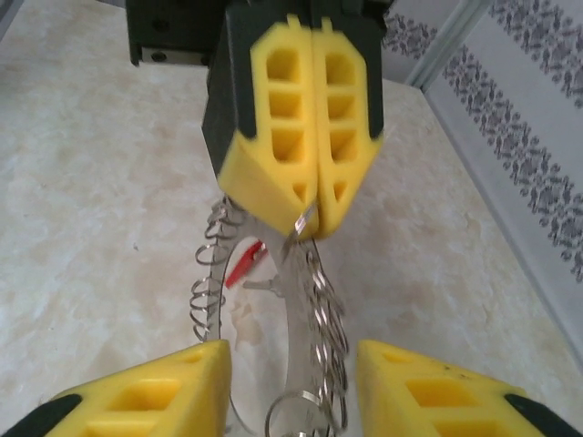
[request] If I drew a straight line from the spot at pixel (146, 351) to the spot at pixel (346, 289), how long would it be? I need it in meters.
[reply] Close to 0.210 m.
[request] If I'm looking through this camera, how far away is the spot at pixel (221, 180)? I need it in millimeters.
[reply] Roughly 124 mm from the viewpoint.
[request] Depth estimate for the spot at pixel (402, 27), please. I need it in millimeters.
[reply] Estimated at 724 mm.
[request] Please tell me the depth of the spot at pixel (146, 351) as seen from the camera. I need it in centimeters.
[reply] Depth: 28.7 cm.
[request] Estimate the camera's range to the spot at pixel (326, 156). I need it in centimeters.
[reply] About 11.3 cm.
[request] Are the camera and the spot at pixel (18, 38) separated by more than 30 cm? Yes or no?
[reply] yes
